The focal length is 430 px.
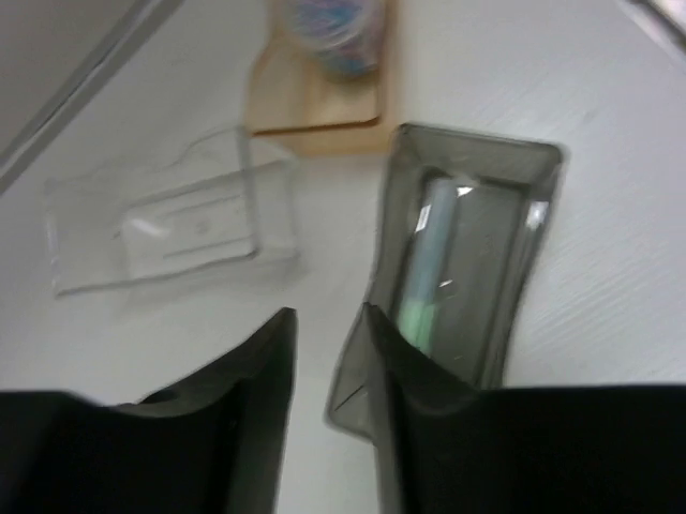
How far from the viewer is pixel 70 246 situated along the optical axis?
0.364 m

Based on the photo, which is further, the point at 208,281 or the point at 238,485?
the point at 208,281

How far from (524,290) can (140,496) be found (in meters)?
0.242

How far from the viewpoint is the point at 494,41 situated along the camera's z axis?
0.849 ft

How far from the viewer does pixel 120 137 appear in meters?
0.350

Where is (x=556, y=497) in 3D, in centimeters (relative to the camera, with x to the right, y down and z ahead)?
(1.5, 1.6, 2.9)

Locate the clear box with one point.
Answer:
(161, 220)

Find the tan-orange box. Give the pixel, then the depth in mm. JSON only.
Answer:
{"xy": [311, 107], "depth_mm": 296}

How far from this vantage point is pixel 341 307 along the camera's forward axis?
0.285 metres

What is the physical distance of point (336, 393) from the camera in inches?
11.08

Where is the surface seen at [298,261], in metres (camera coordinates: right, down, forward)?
(-0.032, 0.001, 0.296)

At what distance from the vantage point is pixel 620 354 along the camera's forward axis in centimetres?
23.4

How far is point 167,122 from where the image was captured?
1.098 feet

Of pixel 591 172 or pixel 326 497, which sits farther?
pixel 326 497

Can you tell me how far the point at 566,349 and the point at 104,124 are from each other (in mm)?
388

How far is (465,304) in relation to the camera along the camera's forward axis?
0.259 m

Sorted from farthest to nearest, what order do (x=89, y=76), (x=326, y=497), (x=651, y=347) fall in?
(x=89, y=76)
(x=326, y=497)
(x=651, y=347)

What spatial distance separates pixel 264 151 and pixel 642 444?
0.301 m

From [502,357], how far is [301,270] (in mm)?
141

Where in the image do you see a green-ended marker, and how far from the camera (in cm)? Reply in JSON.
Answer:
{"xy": [429, 268], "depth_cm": 25.1}

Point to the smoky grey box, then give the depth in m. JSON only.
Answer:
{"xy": [482, 257], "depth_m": 0.257}
